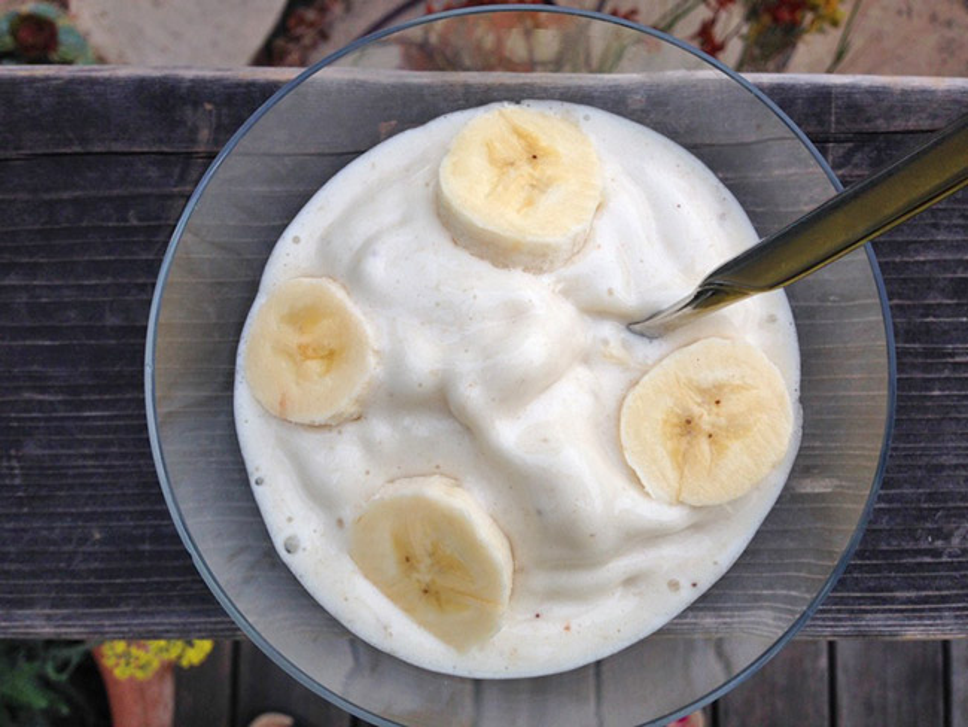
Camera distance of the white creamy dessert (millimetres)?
Approx. 251 millimetres
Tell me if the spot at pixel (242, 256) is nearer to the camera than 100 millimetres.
No
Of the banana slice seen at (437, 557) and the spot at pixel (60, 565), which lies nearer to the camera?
The banana slice seen at (437, 557)
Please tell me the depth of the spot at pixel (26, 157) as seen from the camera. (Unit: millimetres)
Approx. 286 millimetres
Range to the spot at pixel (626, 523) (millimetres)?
Approx. 251 millimetres
